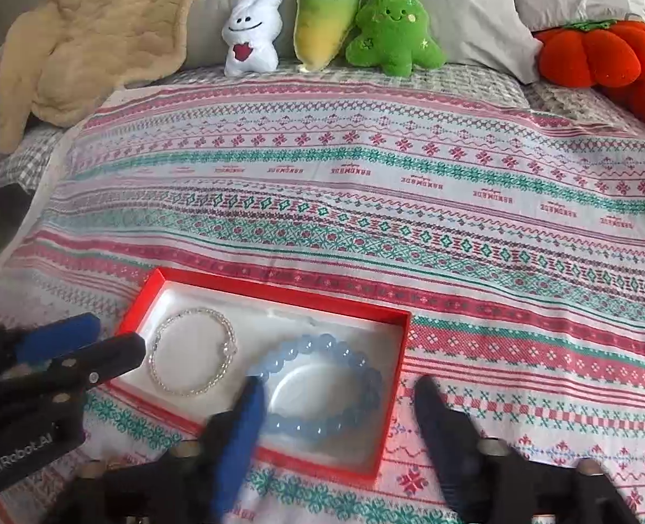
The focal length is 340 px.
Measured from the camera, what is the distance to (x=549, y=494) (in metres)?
0.05

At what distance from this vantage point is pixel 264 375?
0.17m

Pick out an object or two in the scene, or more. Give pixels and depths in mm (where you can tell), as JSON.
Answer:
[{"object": "red box", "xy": [394, 389], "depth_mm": 148}, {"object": "clear beaded bracelet", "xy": [162, 383]}, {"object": "blue beaded bracelet", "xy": [334, 430]}]

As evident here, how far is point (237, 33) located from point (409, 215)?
0.49 metres

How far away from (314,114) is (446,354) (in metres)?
0.30

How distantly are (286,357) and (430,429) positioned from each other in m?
0.11

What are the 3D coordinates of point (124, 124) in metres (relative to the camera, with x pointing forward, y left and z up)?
(0.466, 0.330, 0.236)

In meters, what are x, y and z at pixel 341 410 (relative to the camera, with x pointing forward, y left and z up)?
(0.161, -0.009, -0.075)

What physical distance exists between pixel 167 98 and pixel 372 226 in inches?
16.21

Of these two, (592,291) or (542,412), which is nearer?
(542,412)

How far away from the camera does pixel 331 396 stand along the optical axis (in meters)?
0.17

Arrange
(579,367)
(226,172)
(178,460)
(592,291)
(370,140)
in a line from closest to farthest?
(178,460)
(579,367)
(592,291)
(370,140)
(226,172)

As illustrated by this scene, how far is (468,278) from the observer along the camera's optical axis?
231mm

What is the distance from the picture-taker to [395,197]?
0.997 ft

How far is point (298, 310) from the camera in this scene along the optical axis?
199mm

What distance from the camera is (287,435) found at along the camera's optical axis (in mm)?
153

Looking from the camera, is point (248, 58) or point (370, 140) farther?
point (248, 58)

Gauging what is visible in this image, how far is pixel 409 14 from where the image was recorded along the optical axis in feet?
1.41
